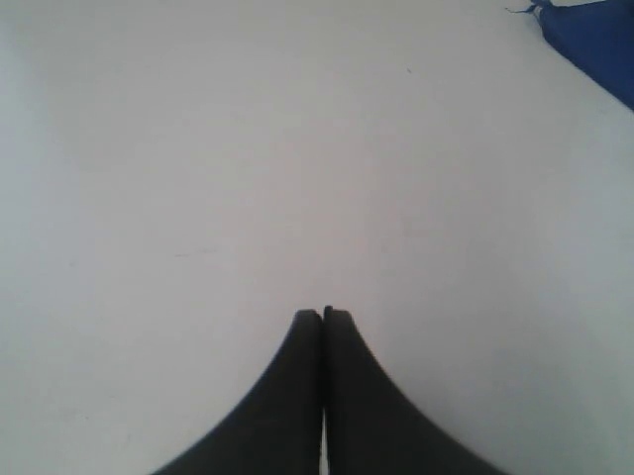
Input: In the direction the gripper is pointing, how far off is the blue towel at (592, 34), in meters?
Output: 0.333 meters from the fingertips.
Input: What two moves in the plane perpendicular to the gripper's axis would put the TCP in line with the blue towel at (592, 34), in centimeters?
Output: Shift 22.8 centimeters right and 7.0 centimeters up.
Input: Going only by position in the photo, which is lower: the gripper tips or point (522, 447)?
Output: Point (522, 447) is lower in the photo.
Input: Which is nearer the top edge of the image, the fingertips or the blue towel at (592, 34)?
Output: The blue towel at (592, 34) is nearer the top of the image than the fingertips.
